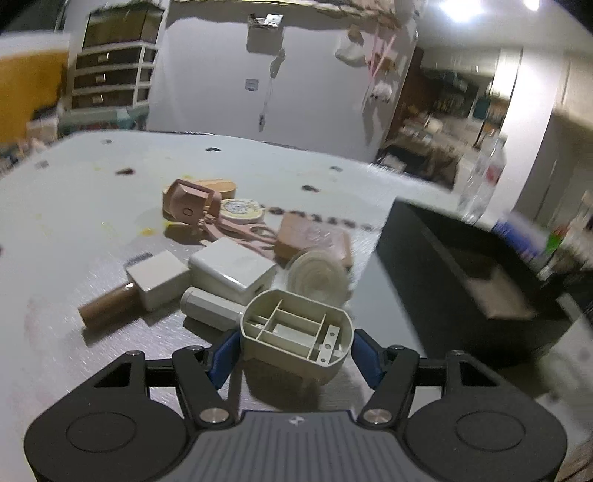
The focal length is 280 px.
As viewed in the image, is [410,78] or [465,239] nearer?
[465,239]

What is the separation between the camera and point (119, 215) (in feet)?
0.84

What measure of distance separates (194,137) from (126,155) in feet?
0.65

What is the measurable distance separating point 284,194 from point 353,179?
8.18 inches

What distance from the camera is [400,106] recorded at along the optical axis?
2.82 m

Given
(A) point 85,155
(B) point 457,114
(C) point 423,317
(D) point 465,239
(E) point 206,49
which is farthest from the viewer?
(B) point 457,114

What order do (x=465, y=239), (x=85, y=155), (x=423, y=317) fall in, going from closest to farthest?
(x=423, y=317) → (x=465, y=239) → (x=85, y=155)

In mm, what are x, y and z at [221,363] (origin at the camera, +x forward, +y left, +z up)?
(104, 30, -37)

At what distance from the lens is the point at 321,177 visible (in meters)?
0.49

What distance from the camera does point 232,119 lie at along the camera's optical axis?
43.50 inches

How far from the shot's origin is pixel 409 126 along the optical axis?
2737 millimetres

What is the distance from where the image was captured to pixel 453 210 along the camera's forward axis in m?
0.58

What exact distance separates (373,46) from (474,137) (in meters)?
2.04

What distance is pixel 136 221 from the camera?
0.26 metres

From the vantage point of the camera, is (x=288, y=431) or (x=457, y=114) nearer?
(x=288, y=431)

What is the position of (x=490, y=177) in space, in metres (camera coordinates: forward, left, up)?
(0.485, -0.435, 0.210)

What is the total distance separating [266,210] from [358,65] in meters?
1.11

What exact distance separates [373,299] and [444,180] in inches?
51.30

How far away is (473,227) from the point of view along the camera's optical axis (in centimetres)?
30.6

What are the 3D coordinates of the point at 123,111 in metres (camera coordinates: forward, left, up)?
(0.789, 0.669, 0.619)

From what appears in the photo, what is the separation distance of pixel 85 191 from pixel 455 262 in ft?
1.67

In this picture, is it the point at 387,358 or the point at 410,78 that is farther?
the point at 410,78

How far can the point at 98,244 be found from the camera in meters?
0.21
